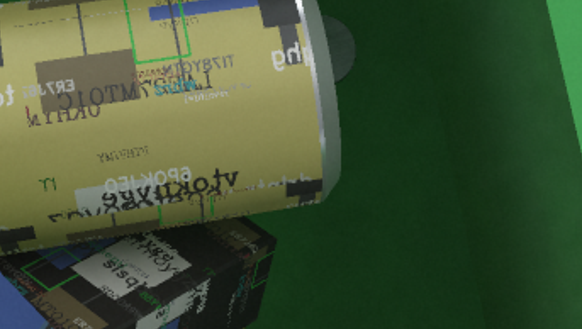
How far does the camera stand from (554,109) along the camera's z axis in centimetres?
31.3

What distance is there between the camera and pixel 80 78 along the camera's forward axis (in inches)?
13.05

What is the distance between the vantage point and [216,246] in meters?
0.386

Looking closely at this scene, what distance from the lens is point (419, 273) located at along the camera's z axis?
508 mm

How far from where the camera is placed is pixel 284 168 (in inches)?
13.44

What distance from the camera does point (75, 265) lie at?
14.61 inches

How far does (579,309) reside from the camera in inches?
12.87

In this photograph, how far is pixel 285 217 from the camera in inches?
20.19

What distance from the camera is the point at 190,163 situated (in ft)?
1.103
